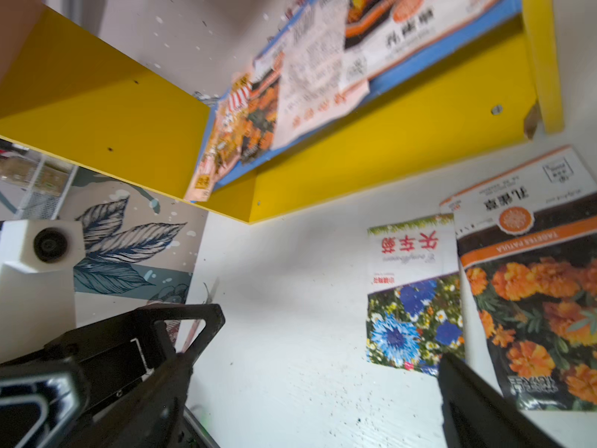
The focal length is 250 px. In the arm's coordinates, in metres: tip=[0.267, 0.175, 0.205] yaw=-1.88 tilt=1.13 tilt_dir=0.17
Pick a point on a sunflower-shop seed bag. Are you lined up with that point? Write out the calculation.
Sunflower-shop seed bag: at (569, 293)
Going straight down, the gripper lands at: (466, 362)
Offset right in the image ≈ 0.082 m
Offset up in the image ≈ 0.044 m
Image right, in the arm's axes = (cos(yaw), sin(yaw)) = (cos(-1.88), sin(-1.88)) = (-0.304, -0.953)
Image up, in the arm's axes = (-sin(yaw), cos(yaw)) = (0.953, -0.304)
Move = offset right · image right + offset up · image up = 0.082 · (-0.304, -0.953) + 0.044 · (0.953, -0.304) = (0.017, -0.092) m
New position = tip + move = (0.267, 0.175) + (0.017, -0.092) = (0.284, 0.083) m
Length of the move = √(0.017² + (-0.092)²) = 0.094 m
Lined up (within 0.02 m)? 0.094 ≥ 0.02, so no
